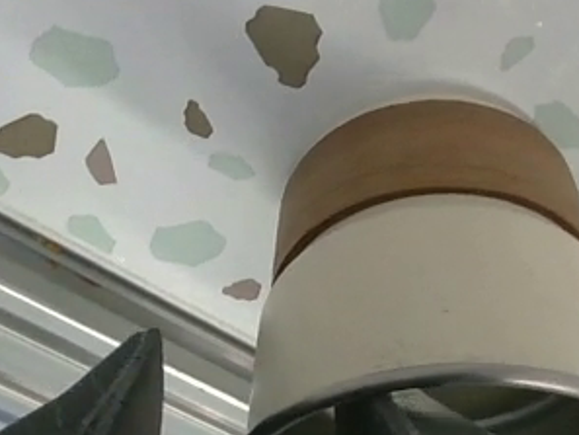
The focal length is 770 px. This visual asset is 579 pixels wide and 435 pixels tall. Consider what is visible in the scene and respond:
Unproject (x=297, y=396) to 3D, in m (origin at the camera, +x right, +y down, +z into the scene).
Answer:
(0.001, 0.028, 0.119)

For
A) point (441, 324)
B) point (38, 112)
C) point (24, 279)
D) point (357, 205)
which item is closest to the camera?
point (441, 324)

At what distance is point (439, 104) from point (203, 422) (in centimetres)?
13.9

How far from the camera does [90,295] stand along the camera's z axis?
0.716 feet

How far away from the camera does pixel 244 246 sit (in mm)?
203

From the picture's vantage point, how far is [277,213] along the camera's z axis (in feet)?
0.641

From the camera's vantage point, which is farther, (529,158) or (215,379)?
(215,379)

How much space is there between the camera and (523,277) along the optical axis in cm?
12.9

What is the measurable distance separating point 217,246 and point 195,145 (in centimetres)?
3.3

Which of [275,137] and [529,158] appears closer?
[529,158]

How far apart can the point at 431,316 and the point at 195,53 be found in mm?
81

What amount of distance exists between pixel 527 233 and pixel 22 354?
0.162 metres

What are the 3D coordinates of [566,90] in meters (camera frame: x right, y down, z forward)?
(0.059, -0.027, 0.168)

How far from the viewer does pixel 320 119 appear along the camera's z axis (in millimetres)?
176

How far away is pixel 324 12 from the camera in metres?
0.160

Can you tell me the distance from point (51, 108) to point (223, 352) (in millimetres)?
92

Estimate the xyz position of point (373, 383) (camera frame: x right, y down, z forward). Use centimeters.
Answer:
(1.2, 2.4, 11.3)

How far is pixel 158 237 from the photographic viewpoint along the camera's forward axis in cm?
20.3

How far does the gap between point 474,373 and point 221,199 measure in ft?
0.320

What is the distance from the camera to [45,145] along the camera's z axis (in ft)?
0.607

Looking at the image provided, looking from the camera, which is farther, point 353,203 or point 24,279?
point 24,279

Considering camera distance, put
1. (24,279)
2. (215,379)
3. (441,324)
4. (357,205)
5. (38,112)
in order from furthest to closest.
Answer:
(215,379) > (24,279) > (38,112) > (357,205) > (441,324)

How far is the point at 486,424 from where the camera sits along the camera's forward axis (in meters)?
0.179
